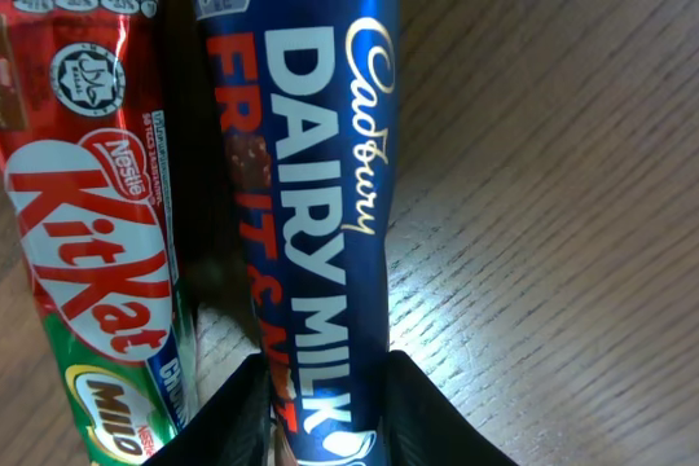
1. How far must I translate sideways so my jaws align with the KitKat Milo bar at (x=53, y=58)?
3.7 centimetres left
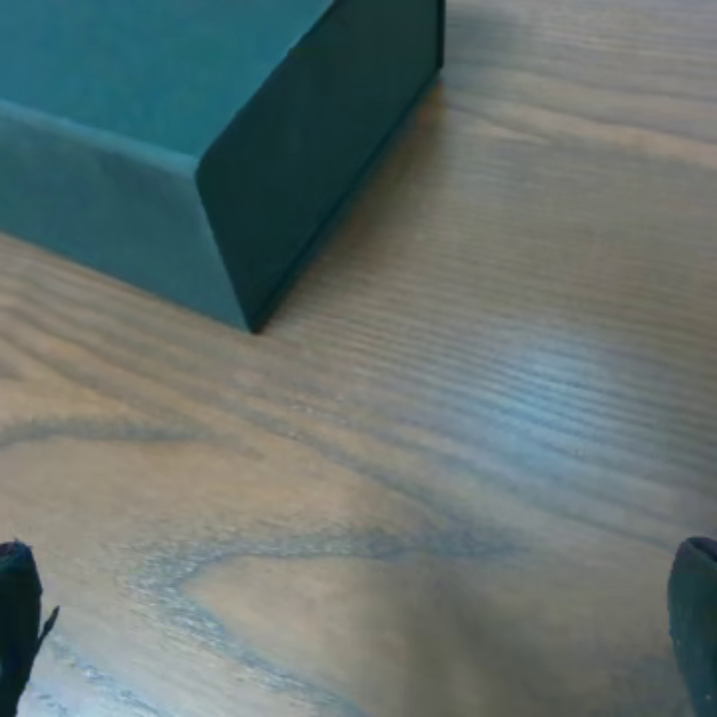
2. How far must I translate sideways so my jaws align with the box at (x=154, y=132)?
5.5 centimetres left
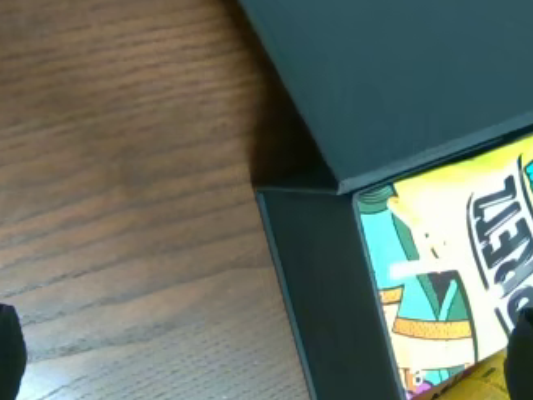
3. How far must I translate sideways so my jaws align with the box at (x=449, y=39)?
8.1 centimetres right
